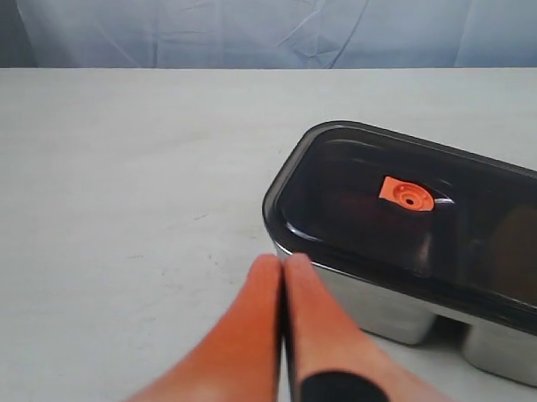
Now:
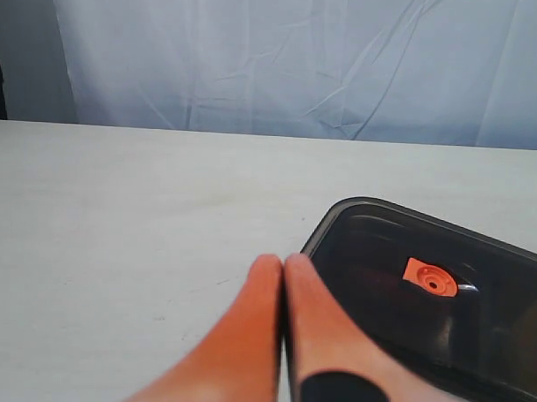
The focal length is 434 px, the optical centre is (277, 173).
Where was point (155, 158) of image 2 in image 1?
[121, 98]
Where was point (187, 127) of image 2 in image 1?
[155, 64]
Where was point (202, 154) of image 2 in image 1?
[171, 91]
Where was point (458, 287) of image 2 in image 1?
[435, 201]
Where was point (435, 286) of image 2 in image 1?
[412, 202]
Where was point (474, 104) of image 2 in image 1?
[452, 23]
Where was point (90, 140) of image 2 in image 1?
[50, 82]
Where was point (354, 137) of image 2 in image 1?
[331, 65]
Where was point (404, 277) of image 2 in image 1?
[380, 196]
